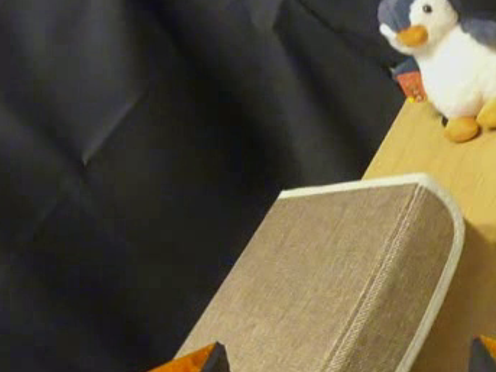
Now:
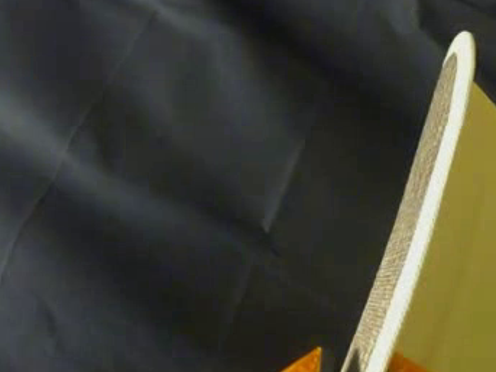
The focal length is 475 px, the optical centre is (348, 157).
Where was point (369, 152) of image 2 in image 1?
[186, 121]
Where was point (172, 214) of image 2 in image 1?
[10, 132]
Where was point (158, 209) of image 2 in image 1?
[1, 124]
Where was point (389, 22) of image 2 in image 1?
[251, 18]
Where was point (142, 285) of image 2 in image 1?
out of view
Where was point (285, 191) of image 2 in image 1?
[106, 135]
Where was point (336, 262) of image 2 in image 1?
[128, 206]
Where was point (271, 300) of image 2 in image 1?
[66, 224]
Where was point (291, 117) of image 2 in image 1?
[133, 75]
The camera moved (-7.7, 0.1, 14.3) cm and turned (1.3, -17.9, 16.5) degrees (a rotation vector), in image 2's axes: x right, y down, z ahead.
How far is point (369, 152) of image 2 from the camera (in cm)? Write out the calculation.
In image 1: (186, 121)
Lens distortion: too large to triangulate
Depth by eye ≈ 85.8 cm
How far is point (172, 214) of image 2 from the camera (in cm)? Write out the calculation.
In image 1: (10, 132)
Lens distortion: too large to triangulate
Depth by eye ≈ 76.7 cm
